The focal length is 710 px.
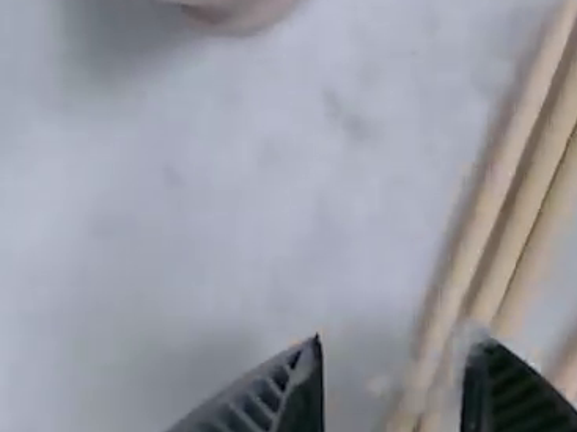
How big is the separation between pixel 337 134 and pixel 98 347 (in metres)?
0.082

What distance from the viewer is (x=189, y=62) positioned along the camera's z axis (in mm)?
166

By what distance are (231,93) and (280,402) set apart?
0.079m

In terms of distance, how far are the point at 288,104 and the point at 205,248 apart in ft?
0.131

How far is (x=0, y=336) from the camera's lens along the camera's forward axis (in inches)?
7.56

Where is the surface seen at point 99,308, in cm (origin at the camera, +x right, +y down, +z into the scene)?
(-4.7, 2.3, 18.3)

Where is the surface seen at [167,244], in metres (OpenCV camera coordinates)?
(-0.029, 0.007, 0.175)

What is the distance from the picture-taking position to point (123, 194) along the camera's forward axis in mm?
176

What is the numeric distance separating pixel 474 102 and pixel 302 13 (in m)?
0.042

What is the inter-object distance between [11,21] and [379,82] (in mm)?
89

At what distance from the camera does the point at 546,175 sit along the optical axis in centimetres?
14.7

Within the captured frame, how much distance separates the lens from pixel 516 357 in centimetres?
11.9

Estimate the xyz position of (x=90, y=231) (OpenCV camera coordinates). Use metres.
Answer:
(-0.048, 0.004, 0.180)

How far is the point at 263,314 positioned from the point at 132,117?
2.19 inches

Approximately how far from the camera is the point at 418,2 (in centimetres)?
15.0

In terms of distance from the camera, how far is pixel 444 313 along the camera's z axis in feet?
0.519

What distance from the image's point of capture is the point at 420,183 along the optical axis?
0.155m

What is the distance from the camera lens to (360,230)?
16.1cm
